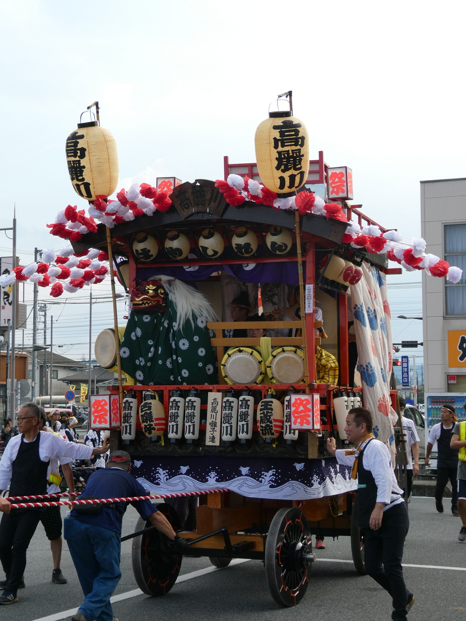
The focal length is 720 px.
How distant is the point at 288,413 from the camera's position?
682cm

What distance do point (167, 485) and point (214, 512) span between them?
69 centimetres

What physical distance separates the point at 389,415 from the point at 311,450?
225 cm

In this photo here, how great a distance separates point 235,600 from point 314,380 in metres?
2.19

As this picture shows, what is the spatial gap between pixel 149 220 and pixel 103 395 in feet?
6.23

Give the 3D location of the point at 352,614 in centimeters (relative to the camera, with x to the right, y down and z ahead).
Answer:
(102, 258, 612)

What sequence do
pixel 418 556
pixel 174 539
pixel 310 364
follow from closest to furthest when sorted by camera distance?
pixel 174 539
pixel 310 364
pixel 418 556

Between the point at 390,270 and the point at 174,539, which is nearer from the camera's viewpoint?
the point at 174,539

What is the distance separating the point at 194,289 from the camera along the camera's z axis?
7949 millimetres

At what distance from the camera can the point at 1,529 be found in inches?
268

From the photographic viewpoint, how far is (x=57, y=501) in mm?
6879

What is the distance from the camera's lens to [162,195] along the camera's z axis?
746cm

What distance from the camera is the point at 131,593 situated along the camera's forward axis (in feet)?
22.9

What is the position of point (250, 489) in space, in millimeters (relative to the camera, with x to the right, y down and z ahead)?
(166, 1744, 7004)

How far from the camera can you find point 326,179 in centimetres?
917

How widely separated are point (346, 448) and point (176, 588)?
7.47 ft

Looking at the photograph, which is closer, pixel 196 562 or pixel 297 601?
pixel 297 601

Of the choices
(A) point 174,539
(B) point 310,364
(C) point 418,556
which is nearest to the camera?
(A) point 174,539

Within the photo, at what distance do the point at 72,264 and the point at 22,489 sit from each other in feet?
9.52

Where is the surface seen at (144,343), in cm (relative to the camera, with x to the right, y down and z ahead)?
(-95, 35, 771)

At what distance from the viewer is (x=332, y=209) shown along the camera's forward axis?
6953 millimetres

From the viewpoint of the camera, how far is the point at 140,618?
6.04 metres

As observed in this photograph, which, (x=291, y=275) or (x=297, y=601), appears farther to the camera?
(x=291, y=275)
